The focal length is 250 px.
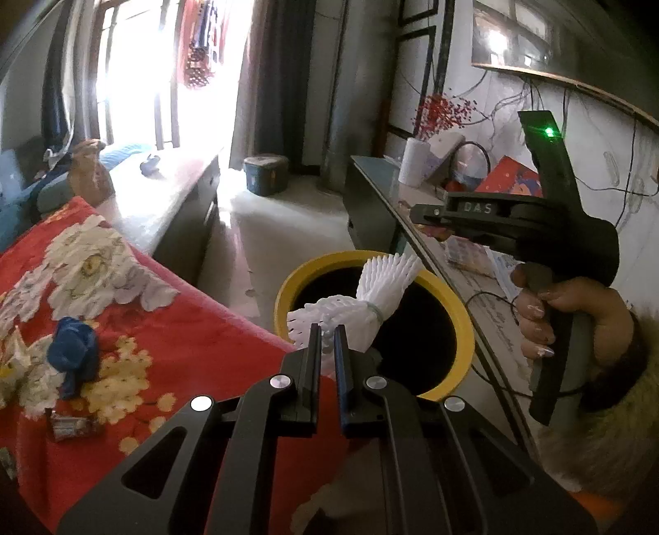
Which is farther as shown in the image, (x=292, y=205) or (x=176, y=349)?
(x=292, y=205)

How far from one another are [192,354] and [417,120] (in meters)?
1.578

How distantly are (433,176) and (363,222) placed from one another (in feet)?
1.253

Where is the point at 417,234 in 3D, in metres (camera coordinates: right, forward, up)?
(0.242, 0.660, 0.097)

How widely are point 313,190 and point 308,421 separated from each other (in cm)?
191.4

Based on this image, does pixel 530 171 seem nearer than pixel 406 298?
No

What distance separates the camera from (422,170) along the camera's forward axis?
936mm

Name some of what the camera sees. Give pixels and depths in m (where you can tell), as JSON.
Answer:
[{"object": "lidded tin", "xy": [265, 174], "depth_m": 1.622}, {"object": "yellow-rimmed bin", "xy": [461, 317], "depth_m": 0.327}, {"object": "white foam fruit net", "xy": [354, 304]}]

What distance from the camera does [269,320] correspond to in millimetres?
925

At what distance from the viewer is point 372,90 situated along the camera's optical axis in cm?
139.8

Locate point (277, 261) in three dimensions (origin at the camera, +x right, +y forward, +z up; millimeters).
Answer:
(-243, 1200, 43)

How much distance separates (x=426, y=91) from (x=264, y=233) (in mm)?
1248

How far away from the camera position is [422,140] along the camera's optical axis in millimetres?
899

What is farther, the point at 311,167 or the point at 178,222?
the point at 311,167

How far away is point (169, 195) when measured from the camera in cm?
74.4

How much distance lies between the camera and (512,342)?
0.391 metres

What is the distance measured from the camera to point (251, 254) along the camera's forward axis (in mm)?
1220

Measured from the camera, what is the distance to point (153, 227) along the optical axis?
0.579 metres
